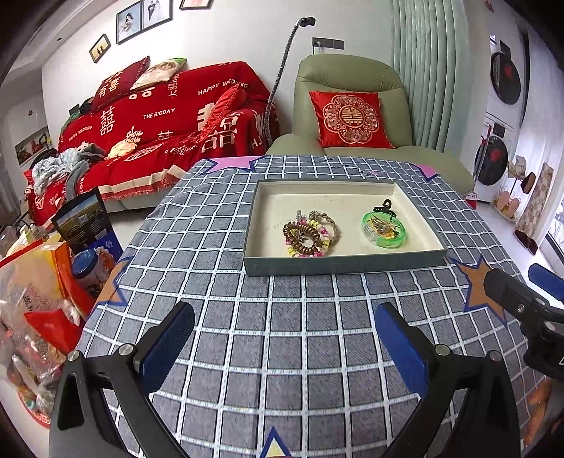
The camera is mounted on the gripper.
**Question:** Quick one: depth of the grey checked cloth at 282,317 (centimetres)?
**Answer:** Roughly 23.0 centimetres from the viewpoint.

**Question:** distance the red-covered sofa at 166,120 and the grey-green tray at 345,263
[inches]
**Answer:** approx 67.9 inches

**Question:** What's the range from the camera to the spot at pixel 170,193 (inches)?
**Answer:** It's 17.8 inches away.

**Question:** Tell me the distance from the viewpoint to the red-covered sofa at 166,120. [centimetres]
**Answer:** Its depth is about 130.3 centimetres.

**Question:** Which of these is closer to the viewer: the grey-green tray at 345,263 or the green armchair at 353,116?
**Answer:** That's the grey-green tray.

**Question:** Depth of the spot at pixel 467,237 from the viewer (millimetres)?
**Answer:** 320 millimetres from the camera.

